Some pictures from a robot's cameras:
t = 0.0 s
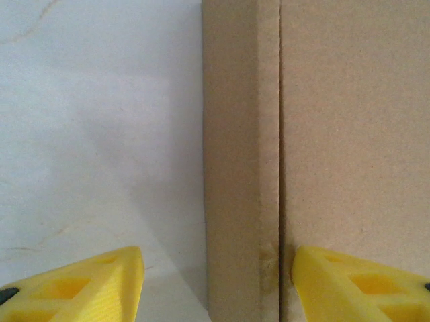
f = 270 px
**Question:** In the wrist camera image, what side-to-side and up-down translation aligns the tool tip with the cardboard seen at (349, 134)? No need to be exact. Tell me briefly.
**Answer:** Just 48 mm to the right and 38 mm up.

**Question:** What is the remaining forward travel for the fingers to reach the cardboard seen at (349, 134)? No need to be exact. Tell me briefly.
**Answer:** That'd be 23 mm.

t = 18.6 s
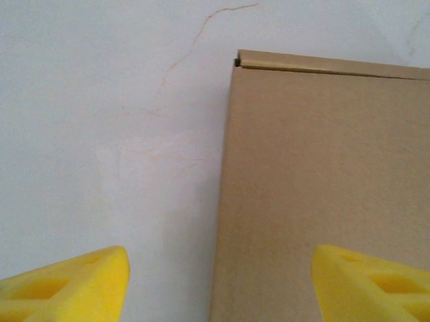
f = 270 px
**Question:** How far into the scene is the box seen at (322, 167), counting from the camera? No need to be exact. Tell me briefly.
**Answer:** Close to 145 mm.

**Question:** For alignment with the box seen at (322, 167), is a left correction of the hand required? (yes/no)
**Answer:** No.

